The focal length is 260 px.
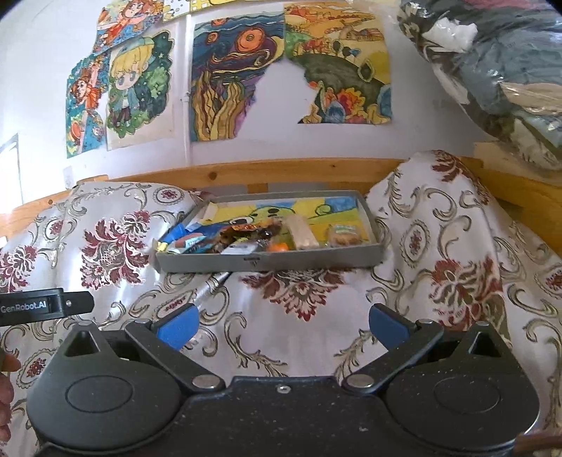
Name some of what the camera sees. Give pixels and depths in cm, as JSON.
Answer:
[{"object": "shallow grey tray", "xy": [267, 262], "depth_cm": 37.6}, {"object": "pale bar", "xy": [301, 235], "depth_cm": 40.5}, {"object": "cookie pack", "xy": [343, 236], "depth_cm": 36.6}, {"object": "silver wrapped stick", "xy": [211, 287], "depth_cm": 37.2}, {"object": "wooden rail", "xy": [281, 171], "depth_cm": 58.9}]

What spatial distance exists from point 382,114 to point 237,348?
0.616 meters

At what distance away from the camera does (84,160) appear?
2.277ft

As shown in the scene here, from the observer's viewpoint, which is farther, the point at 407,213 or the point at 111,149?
the point at 111,149

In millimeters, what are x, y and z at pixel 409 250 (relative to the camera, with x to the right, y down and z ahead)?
(187, 13, 360)

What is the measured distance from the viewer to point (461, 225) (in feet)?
0.937

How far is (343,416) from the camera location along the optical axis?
0.044 meters

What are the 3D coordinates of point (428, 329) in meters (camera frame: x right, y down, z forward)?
(0.050, 0.030, 0.078)

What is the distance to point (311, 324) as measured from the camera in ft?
1.003

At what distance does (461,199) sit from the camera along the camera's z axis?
31.0 centimetres

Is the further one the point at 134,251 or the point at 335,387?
the point at 134,251

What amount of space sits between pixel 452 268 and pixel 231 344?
282mm

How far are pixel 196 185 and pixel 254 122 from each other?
218 mm

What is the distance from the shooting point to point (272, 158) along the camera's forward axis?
0.649m

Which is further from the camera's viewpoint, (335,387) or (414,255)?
(414,255)

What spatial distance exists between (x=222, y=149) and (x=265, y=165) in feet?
0.501

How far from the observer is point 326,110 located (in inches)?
23.36

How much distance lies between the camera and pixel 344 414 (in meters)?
0.045
